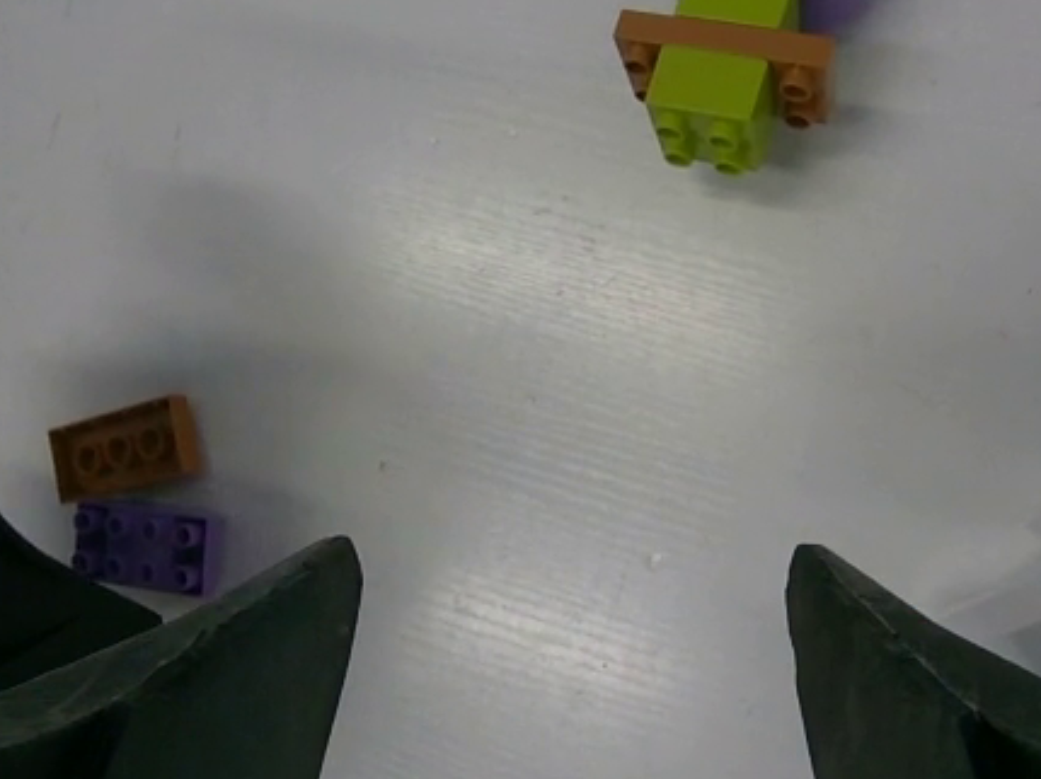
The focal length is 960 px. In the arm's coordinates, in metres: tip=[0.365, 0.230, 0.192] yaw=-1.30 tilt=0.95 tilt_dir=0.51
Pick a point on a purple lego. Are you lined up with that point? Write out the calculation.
Purple lego: at (134, 545)
Spot straight below the gripper: (755, 522)
Offset right in the image ≈ -0.234 m
Offset up in the image ≈ -0.013 m
Image right, in the arm's axes = (cos(yaw), sin(yaw)) = (cos(-1.30), sin(-1.30)) = (0.267, -0.964)
Image up, in the arm's axes = (-sin(yaw), cos(yaw)) = (0.964, 0.267)
Move = offset right × image right + offset up × image up = -0.234 × (0.267, -0.964) + (-0.013) × (0.964, 0.267) = (-0.075, 0.222) m
Target = tip + move = (0.365, 0.230) + (-0.075, 0.222) = (0.290, 0.452) m
Distance to move = √((-0.075)² + 0.222²) = 0.234 m
Lined up (within 0.02 m)? 0.234 ≥ 0.02, so no
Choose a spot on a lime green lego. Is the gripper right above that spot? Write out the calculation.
Lime green lego: at (710, 97)
Spot straight below the gripper: (755, 522)
Offset right in the image ≈ -0.002 m
Offset up in the image ≈ 0.120 m
Image right, in the arm's axes = (cos(yaw), sin(yaw)) = (cos(-1.30), sin(-1.30)) = (0.267, -0.964)
Image up, in the arm's axes = (-sin(yaw), cos(yaw)) = (0.964, 0.267)
Move = offset right × image right + offset up × image up = -0.002 × (0.267, -0.964) + 0.120 × (0.964, 0.267) = (0.115, 0.034) m
Target = tip + move = (0.365, 0.230) + (0.115, 0.034) = (0.480, 0.264) m
Distance to move = √(0.115² + 0.034²) = 0.120 m
Lined up (within 0.02 m)? 0.120 ≥ 0.02, so no
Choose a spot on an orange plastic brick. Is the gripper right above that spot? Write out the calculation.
Orange plastic brick: at (117, 451)
Spot straight below the gripper: (755, 522)
Offset right in the image ≈ -0.253 m
Offset up in the image ≈ 0.024 m
Image right, in the arm's axes = (cos(yaw), sin(yaw)) = (cos(-1.30), sin(-1.30)) = (0.267, -0.964)
Image up, in the arm's axes = (-sin(yaw), cos(yaw)) = (0.964, 0.267)
Move = offset right × image right + offset up × image up = -0.253 × (0.267, -0.964) + 0.024 × (0.964, 0.267) = (-0.044, 0.250) m
Target = tip + move = (0.365, 0.230) + (-0.044, 0.250) = (0.321, 0.480) m
Distance to move = √((-0.044)² + 0.250²) = 0.254 m
Lined up (within 0.02 m)? 0.254 ≥ 0.02, so no
